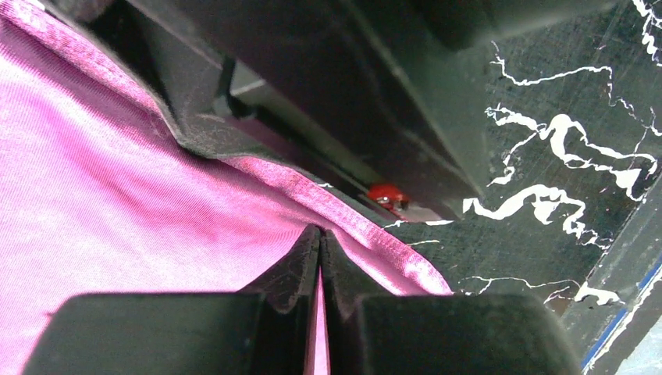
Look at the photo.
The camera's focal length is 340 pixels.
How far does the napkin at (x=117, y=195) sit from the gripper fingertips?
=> 8.2 centimeters.
